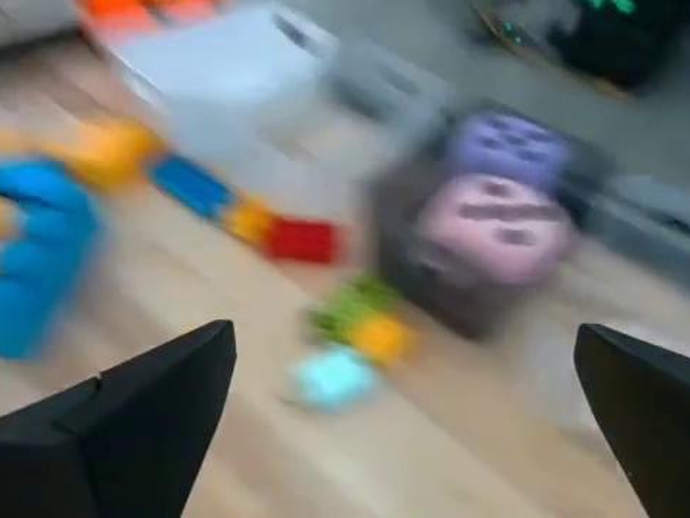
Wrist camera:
Would pushing the pink die at x=489, y=220 to the right, as seen from the camera, move it toward the red block at x=301, y=238?
no
Are both of these false from the camera's view: 'the purple die at x=505, y=146 is right of the gripper' and 'the gripper is left of the purple die at x=505, y=146'?
no
To find the pink die at x=489, y=220 in the image after spotting the red block at x=301, y=238, should I look left or right?
right
In a coordinate system for this image where y increases upward, would the red block at x=301, y=238 get a higher y value than the purple die at x=505, y=146?
no
Scanning the photo bottom row first and moving up, which gets encountered earlier, the purple die at x=505, y=146 or the red block at x=301, y=238?
the red block
